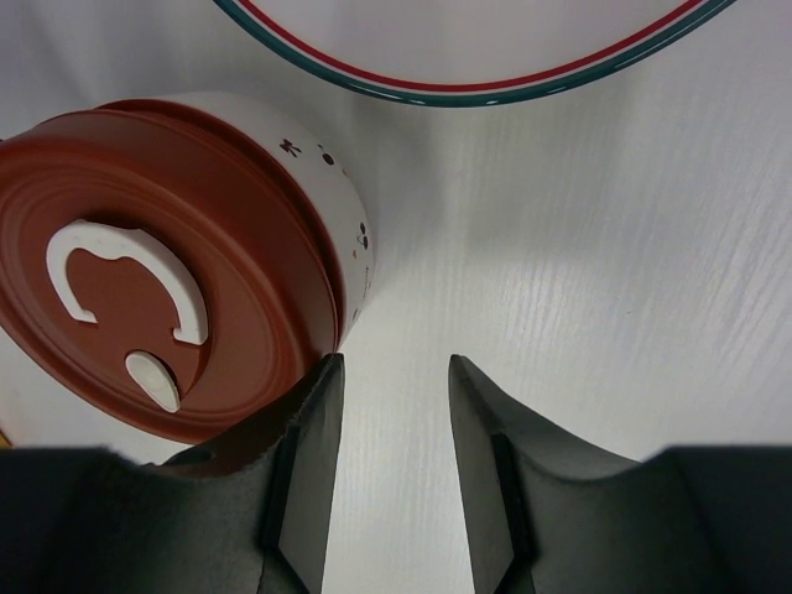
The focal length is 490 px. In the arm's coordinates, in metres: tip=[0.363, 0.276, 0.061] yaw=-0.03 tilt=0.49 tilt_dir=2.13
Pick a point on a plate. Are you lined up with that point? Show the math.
Plate: at (436, 52)
Spot straight below the gripper: (432, 296)
Offset right in the picture: about 0.003 m
Offset up in the picture: about 0.086 m
Picture right, in the arm's axes = (cos(yaw), sin(yaw)) = (cos(-0.03), sin(-0.03)) = (1.000, -0.030)
Picture up, in the arm's axes = (-sin(yaw), cos(yaw)) = (0.030, 1.000)
Move = offset right * picture right + offset up * picture up = 0.003 * (1.000, -0.030) + 0.086 * (0.030, 1.000) = (0.006, 0.086) m
New position = tip + move = (0.363, 0.276) + (0.006, 0.086) = (0.369, 0.362) m
Length of the move = sqrt(0.006^2 + 0.086^2) = 0.086 m
Lined up (within 0.02 m)? 0.086 >= 0.02, so no
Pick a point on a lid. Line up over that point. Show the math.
Lid: at (166, 287)
Spot straight below the gripper: (432, 296)
Offset right in the picture: about -0.057 m
Offset up in the picture: about 0.030 m
Picture right, in the arm's axes = (cos(yaw), sin(yaw)) = (cos(-0.03), sin(-0.03)) = (1.000, -0.030)
Picture up, in the arm's axes = (-sin(yaw), cos(yaw)) = (0.030, 1.000)
Move = offset right * picture right + offset up * picture up = -0.057 * (1.000, -0.030) + 0.030 * (0.030, 1.000) = (-0.056, 0.032) m
New position = tip + move = (0.363, 0.276) + (-0.056, 0.032) = (0.307, 0.308) m
Length of the move = sqrt((-0.056)^2 + 0.032^2) = 0.064 m
Lined up before moving (within 0.02 m)? 0.064 >= 0.02, so no
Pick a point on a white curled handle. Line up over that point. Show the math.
White curled handle: at (105, 241)
Spot straight below the gripper: (432, 296)
Offset right in the picture: about -0.070 m
Offset up in the picture: about 0.043 m
Picture right, in the arm's axes = (cos(yaw), sin(yaw)) = (cos(-0.03), sin(-0.03)) = (1.000, -0.030)
Picture up, in the arm's axes = (-sin(yaw), cos(yaw)) = (0.030, 1.000)
Move = offset right * picture right + offset up * picture up = -0.070 * (1.000, -0.030) + 0.043 * (0.030, 1.000) = (-0.069, 0.045) m
New position = tip + move = (0.363, 0.276) + (-0.069, 0.045) = (0.294, 0.321) m
Length of the move = sqrt((-0.069)^2 + 0.045^2) = 0.082 m
Lined up before moving (within 0.02 m)? 0.082 >= 0.02, so no
